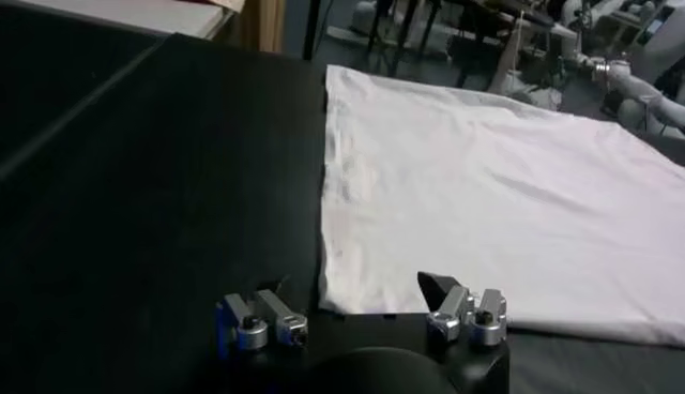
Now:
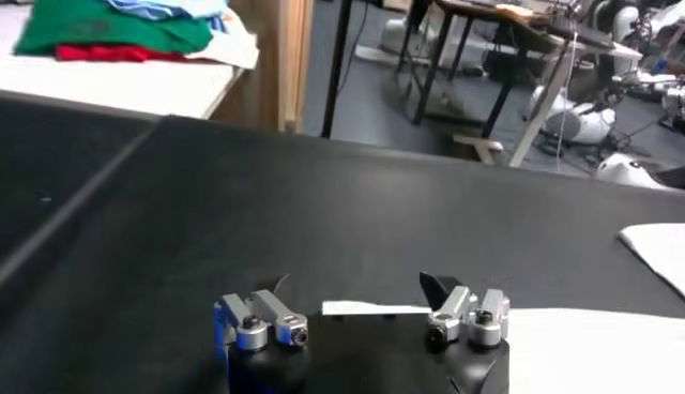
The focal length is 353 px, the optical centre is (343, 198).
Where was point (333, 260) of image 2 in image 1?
[311, 125]
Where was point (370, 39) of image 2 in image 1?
[340, 21]
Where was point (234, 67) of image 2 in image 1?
[224, 9]
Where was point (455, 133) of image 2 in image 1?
hidden
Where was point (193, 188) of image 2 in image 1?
[200, 78]
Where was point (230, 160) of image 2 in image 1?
[227, 64]
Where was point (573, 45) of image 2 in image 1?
[519, 22]
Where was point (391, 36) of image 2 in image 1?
[361, 19]
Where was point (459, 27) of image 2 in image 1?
[426, 11]
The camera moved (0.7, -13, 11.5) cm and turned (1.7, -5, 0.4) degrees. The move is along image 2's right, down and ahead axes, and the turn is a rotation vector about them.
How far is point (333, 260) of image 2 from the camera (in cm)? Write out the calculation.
Match in image 1: (311, 125)
Lens distortion: small
Corrected for the turn = (311, 125) rotated by (-1.7, 5, -0.4) degrees = (342, 136)
Disparity in y = 136 - 260 = -124 px
Pixels from centre = 136 - 198 = -62 px
Depth = (focal length * move down - pixels from centre * move ahead) / disparity = (353 * (-13) - (-62) * 11.5) / (-124) = (-4589 - (-713)) / (-124) = -3876 / (-124) = 31.3 cm
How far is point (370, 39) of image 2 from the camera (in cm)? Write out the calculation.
Match in image 1: (340, 21)
Lens distortion: small
Corrected for the turn = (340, 21) rotated by (-1.7, 5, -0.4) degrees = (369, 33)
Disparity in y = 33 - 39 = -6 px, too small to triangulate
Depth ≈ 380.0 cm
